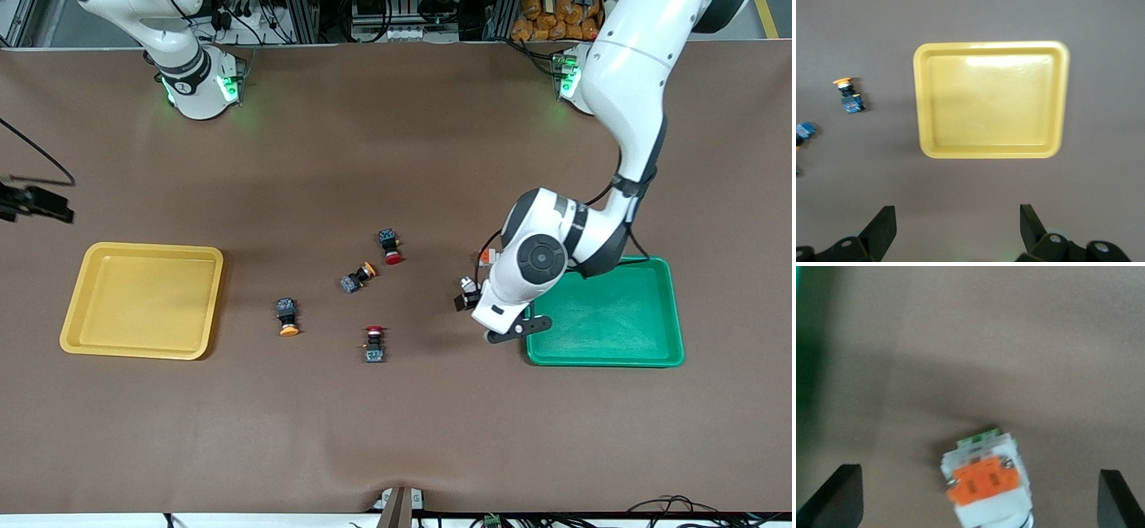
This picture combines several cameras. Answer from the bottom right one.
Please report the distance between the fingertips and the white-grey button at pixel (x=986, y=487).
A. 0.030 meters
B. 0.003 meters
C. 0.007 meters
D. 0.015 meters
A. 0.030 meters
